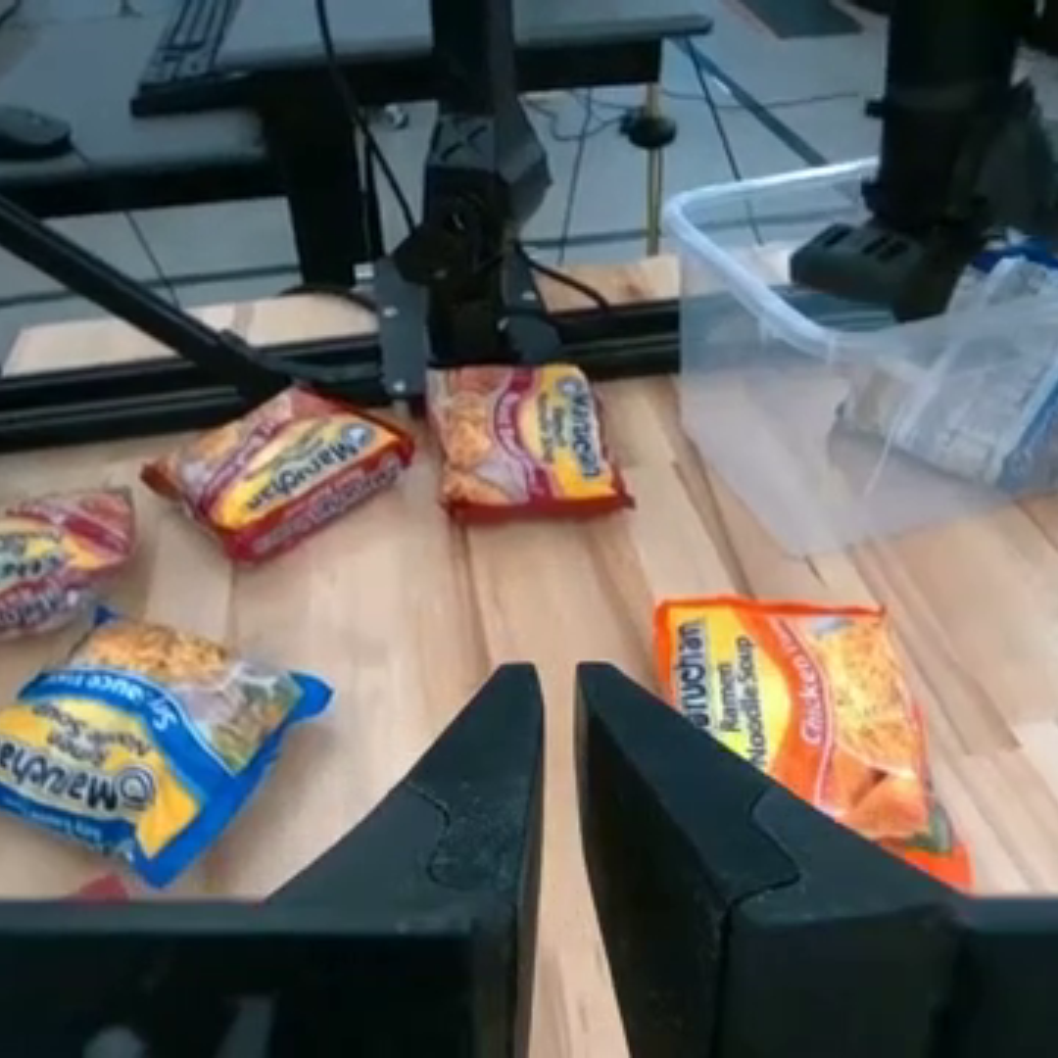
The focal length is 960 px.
In a mirror-image copy of this photo, is the orange-and-yellow packet near (x=780, y=671) to the right or left of the blue-and-yellow noodle packet near (x=124, y=750)? -> left
If I crop a thin strip at a time from the right side, which of the orange-and-yellow packet near (x=780, y=671) or the orange packet near (x=518, y=421) stays in the picture longer? -> the orange packet
To keep a tool well away from the orange packet near (x=518, y=421), on which side of the blue-and-yellow noodle packet near (x=124, y=750) should it wait, right or left in the image? -> left
Suppose a cable pulls the blue-and-yellow noodle packet near (x=124, y=750) and the orange packet near (x=518, y=421) toward the lens at the same speed. Does the blue-and-yellow noodle packet near (x=124, y=750) arrive first? -> yes
Rotate this image 180 degrees: would the orange packet near (x=518, y=421) then appear higher than the blue-and-yellow noodle packet near (x=124, y=750)? -> no
Scanning the photo from top to bottom, do you reach the orange-and-yellow packet near (x=780, y=671) before the orange packet near (x=518, y=421)? -> no
